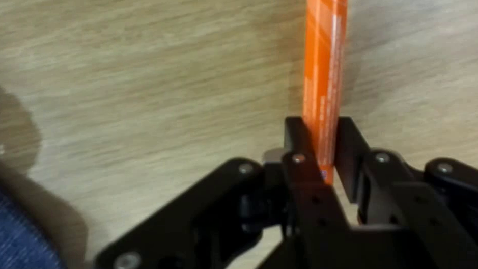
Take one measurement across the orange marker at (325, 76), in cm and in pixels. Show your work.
Actual size ≈ 1.5 cm
Edges: (304, 76), (341, 77)
Apparent size = sqrt((341 - 304)^2 + (77 - 76)^2) = 37 px
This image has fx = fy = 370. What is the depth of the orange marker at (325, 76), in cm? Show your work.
Distance from the camera = focal length * actual size / apparent size = 370 * 1.5 / 37 = 15.0 cm
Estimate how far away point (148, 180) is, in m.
0.194
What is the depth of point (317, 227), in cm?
8.7
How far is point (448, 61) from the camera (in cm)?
18.3
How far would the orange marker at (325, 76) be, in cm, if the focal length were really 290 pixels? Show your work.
Distance from the camera = focal length * actual size / apparent size = 290 * 1.5 / 37 = 11.8 cm
